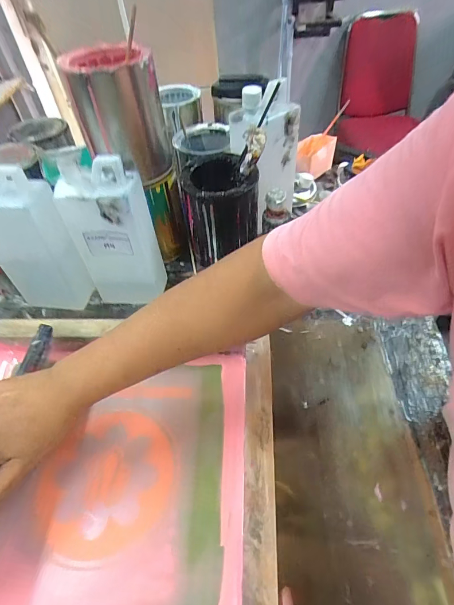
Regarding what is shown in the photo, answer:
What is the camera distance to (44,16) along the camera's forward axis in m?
1.85

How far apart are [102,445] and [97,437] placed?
0.01 metres

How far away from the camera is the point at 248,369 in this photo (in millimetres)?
424

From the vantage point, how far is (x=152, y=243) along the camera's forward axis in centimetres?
50.4

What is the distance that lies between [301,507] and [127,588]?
0.26 metres

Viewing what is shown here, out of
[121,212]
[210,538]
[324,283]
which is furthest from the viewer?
[121,212]

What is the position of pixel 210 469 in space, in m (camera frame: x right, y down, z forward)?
(-0.017, 0.176, 0.375)

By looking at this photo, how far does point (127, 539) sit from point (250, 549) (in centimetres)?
12.4

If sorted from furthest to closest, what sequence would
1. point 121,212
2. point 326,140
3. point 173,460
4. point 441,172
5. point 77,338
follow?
1. point 326,140
2. point 77,338
3. point 121,212
4. point 173,460
5. point 441,172

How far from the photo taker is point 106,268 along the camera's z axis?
506 mm

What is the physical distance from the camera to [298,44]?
71.35 inches

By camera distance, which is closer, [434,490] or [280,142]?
[434,490]

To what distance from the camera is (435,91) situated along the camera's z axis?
1932 mm

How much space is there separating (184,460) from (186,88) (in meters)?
0.70

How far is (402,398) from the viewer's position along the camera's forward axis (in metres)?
0.44

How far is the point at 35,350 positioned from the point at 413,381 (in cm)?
46.0

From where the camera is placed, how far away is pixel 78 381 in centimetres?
33.2

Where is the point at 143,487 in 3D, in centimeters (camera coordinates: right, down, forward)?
(-8.8, 19.3, 37.2)

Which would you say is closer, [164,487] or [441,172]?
[441,172]

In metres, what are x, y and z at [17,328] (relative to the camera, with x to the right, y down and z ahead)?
(-0.284, 0.035, 0.484)

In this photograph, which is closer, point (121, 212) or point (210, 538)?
point (210, 538)

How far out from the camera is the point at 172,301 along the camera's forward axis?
32.9 cm

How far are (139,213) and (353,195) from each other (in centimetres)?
28.9
